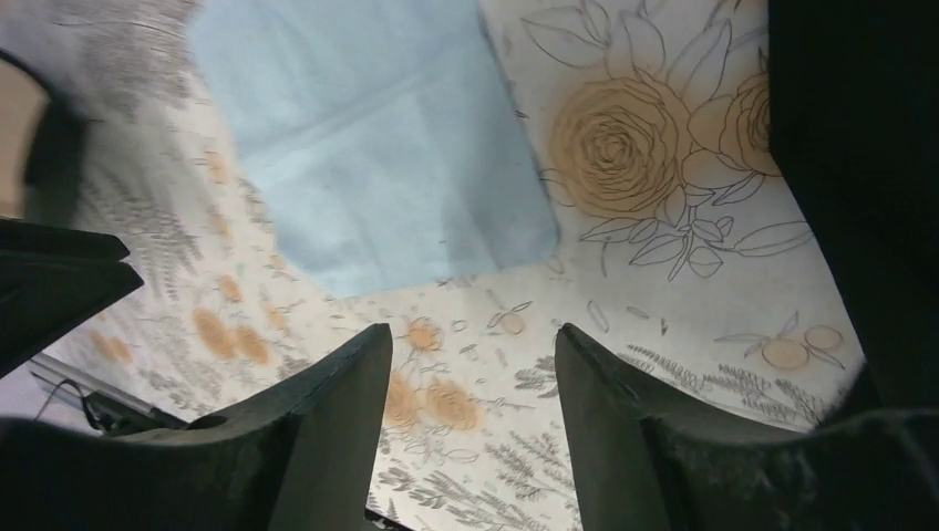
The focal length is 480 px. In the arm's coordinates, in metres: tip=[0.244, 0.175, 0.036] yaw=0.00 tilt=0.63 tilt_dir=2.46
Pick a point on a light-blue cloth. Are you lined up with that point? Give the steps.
Light-blue cloth: at (357, 85)
Where the gripper would land if lowered vertically: (518, 282)
Offset right in the picture: about -0.067 m
Offset up in the picture: about 0.065 m
Picture right, in the arm's axes = (cos(yaw), sin(yaw)) = (cos(0.00), sin(0.00)) = (1.000, 0.000)
Picture up, in the arm's axes = (-sin(yaw), cos(yaw)) = (0.000, 1.000)
Move = offset right * picture right + offset up * picture up = -0.067 * (1.000, 0.000) + 0.065 * (0.000, 1.000) = (-0.067, 0.065) m
New position = tip + move = (0.244, 0.175) + (-0.067, 0.065) = (0.177, 0.240) m
Distance to move = sqrt((-0.067)^2 + 0.065^2) = 0.093 m
Lined up (within 0.02 m)? 0.093 >= 0.02, so no
